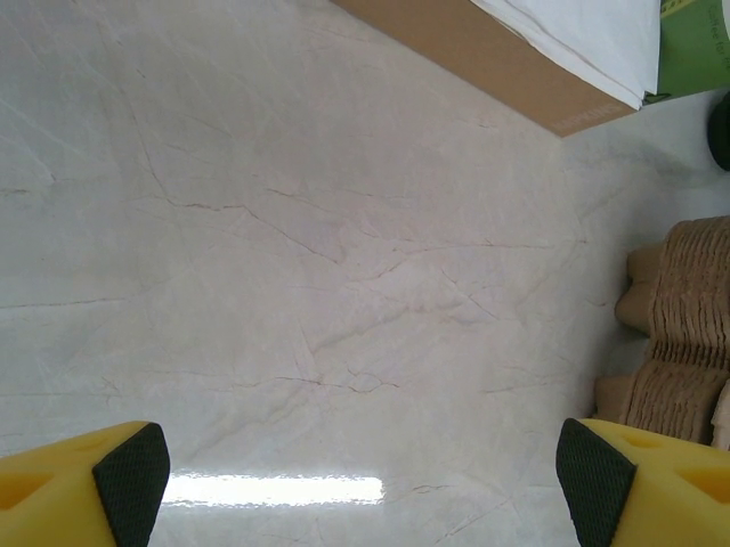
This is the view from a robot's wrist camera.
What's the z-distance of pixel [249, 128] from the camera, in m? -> 0.230 meters.
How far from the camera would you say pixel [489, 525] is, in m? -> 0.300 meters.
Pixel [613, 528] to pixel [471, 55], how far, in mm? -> 259 millimeters.
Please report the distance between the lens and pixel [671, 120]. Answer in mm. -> 399 millimeters.
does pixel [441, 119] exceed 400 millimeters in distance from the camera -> No.
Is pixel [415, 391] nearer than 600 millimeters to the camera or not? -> Yes.
